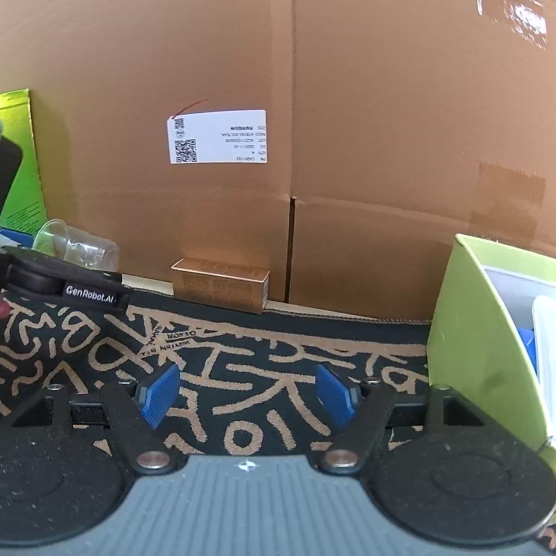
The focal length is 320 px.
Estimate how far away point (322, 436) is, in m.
0.15
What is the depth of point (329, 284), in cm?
25.8
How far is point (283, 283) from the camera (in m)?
0.27
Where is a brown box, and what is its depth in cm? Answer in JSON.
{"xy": [220, 284], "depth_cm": 25.9}
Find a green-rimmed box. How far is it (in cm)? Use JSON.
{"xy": [494, 267], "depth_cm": 16.2}
